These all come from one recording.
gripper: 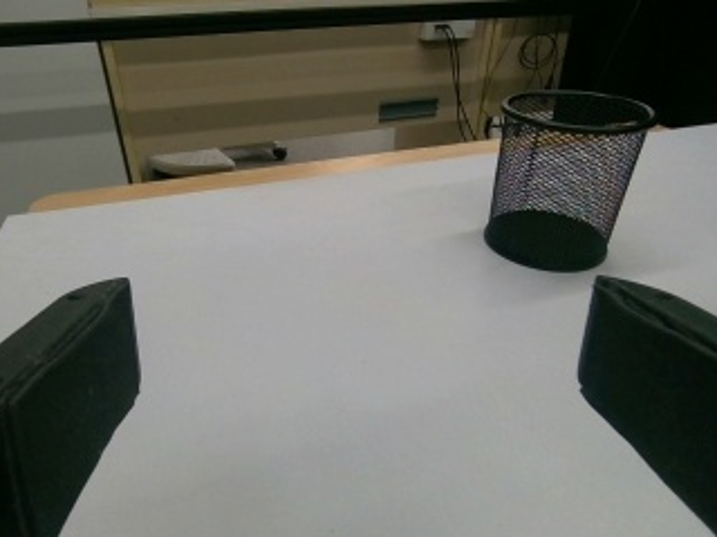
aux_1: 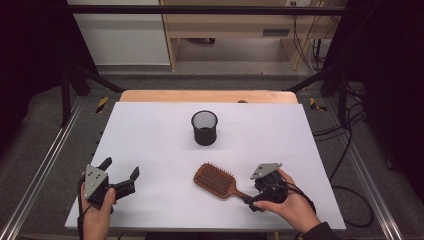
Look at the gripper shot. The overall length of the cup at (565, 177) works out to 0.13 m.
